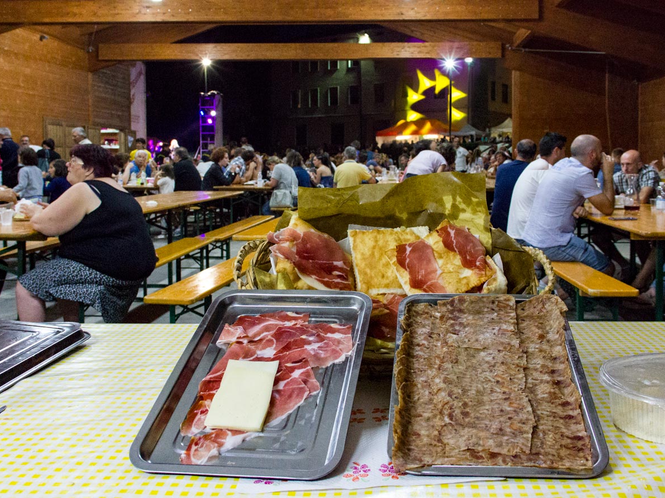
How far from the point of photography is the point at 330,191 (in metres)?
1.53

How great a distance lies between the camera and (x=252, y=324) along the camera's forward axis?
45.7 inches

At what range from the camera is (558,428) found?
837 millimetres

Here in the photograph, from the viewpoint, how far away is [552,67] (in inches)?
521

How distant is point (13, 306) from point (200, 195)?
3.30 meters

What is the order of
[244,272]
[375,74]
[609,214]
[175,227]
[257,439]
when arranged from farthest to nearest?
[375,74] → [175,227] → [609,214] → [244,272] → [257,439]

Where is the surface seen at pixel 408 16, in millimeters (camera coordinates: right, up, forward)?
(1221, 3743, 9875)

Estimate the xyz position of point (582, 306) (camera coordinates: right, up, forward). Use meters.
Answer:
(1.38, -0.32, 3.39)

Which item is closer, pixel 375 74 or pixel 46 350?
pixel 46 350

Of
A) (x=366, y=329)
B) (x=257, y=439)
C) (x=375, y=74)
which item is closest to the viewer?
(x=257, y=439)

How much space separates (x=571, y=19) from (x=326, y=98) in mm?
21810

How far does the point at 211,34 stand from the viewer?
950 inches

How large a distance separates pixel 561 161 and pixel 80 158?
306 cm

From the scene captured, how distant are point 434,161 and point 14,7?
8039 mm

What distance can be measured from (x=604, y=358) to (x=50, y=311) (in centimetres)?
429

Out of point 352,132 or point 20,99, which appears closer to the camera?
point 20,99

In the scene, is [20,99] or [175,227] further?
[20,99]

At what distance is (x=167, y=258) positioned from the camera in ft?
14.4

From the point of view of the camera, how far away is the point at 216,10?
33.5 feet

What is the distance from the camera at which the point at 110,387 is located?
1171mm

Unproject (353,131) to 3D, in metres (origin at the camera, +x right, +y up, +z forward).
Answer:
(1.06, 5.84, 30.57)

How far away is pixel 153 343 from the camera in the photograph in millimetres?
1468

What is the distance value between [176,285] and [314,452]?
8.64ft
